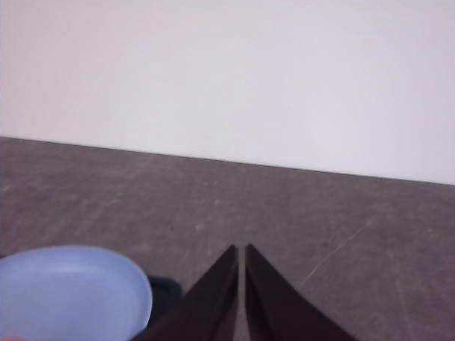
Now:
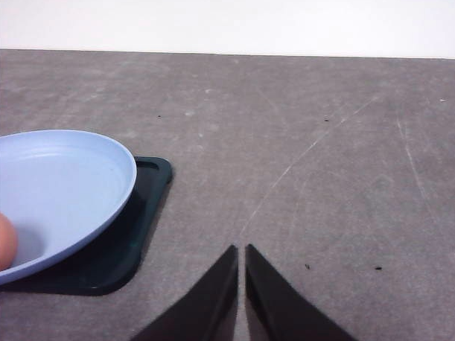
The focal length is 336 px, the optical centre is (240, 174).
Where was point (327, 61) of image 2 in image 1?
[325, 177]
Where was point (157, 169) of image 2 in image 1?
[168, 293]
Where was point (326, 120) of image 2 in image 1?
[324, 244]
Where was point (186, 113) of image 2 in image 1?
[197, 226]
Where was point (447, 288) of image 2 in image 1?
out of view
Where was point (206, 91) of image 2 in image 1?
[215, 202]
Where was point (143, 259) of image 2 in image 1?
out of view
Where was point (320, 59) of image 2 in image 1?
[319, 174]
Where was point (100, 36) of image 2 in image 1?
[123, 137]
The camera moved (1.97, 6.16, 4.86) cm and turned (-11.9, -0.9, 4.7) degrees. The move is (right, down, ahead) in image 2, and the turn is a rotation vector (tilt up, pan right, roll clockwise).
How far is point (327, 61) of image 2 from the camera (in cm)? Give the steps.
In image 1: (325, 177)
Lens distortion: small
Without the rotation = (325, 177) rotated by (11.9, 0.9, -4.7) degrees = (330, 99)
Disparity in y = 99 - 61 = 38 px
Pixels from centre = 99 - 174 = -75 px
Depth = (focal length * move down - pixels from centre * move ahead) / disparity = (336 * 6.16 - (-75) * 4.86) / 38 = (2069.76 - (-364.5)) / 38 = 2434.26 / 38 = 64.1 cm
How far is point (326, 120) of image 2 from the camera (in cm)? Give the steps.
In image 1: (324, 244)
Lens distortion: small
Without the rotation = (324, 244) rotated by (11.9, 0.9, -4.7) degrees = (331, 166)
Disparity in y = 166 - 120 = 46 px
Pixels from centre = 166 - 174 = -8 px
Depth = (focal length * move down - pixels from centre * move ahead) / disparity = (336 * 6.16 - (-8) * 4.86) / 46 = (2069.76 - (-38.88)) / 46 = 2108.64 / 46 = 45.8 cm
